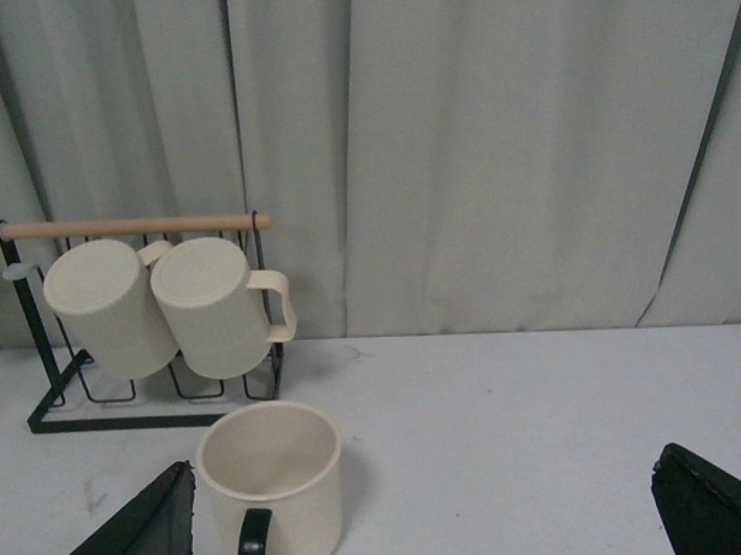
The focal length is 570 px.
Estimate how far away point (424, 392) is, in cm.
56.1
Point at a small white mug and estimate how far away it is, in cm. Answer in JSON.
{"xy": [97, 292], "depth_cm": 42.5}
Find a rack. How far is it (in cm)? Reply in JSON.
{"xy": [245, 225], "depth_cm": 48.6}
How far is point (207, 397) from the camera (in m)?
0.55
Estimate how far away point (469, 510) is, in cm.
43.1
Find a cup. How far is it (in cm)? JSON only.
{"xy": [267, 459], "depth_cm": 43.0}
